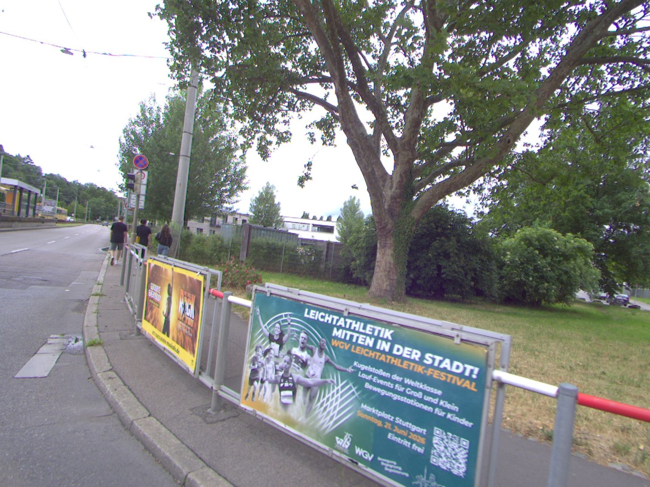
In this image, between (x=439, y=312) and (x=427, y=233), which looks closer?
(x=439, y=312)

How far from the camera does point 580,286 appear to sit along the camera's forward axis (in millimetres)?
18429

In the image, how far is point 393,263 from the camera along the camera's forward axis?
10.9 m

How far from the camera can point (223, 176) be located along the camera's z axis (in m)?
31.5

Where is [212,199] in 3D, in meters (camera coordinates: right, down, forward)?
(-7.75, -2.93, 28.39)

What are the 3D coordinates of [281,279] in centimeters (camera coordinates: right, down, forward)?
(-194, 156, 1810)

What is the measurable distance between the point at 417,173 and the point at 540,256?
428 inches

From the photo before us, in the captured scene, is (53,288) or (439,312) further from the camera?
(439,312)

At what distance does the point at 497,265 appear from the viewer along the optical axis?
65.3 ft

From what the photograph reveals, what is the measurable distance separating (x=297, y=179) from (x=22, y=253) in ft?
36.2

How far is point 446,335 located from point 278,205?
5572cm

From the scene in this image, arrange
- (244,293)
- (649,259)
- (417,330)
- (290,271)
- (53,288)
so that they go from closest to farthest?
1. (417,330)
2. (53,288)
3. (244,293)
4. (290,271)
5. (649,259)

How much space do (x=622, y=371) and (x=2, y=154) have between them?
35.9 m

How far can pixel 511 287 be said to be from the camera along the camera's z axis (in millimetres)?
18007

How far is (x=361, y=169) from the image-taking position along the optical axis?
1002 centimetres

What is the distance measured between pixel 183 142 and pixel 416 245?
15.2m

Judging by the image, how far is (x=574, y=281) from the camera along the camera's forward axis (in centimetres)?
1750

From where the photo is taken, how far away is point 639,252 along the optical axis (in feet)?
75.5

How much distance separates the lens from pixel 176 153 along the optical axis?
85.8 feet

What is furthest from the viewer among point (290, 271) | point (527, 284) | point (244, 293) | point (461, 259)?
point (290, 271)

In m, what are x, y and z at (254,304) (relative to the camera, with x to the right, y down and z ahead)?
(-1.45, 1.24, 8.43)

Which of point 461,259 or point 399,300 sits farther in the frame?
point 461,259

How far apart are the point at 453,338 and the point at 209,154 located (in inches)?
1018
